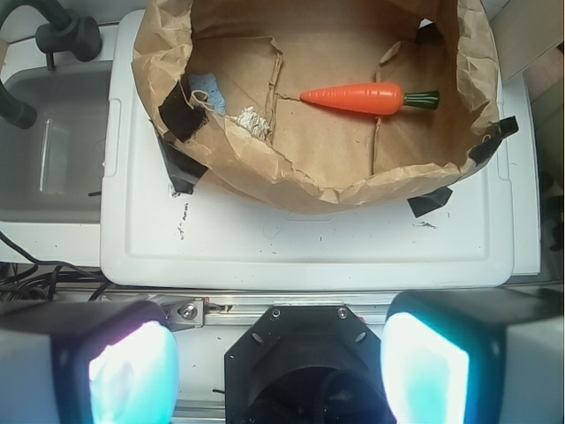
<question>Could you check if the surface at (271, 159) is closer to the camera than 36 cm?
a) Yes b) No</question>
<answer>a</answer>
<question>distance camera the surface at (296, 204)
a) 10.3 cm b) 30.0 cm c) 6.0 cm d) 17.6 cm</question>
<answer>d</answer>
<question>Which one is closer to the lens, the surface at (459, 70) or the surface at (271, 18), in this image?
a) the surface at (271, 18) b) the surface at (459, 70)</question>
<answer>b</answer>
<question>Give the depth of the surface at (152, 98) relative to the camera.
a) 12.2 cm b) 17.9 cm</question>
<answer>b</answer>
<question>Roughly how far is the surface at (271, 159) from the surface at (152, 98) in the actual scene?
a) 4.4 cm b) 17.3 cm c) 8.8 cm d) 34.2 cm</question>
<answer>c</answer>
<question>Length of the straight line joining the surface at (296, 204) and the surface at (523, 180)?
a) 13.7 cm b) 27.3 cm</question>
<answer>b</answer>
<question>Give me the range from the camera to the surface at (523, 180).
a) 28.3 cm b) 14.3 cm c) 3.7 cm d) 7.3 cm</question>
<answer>a</answer>
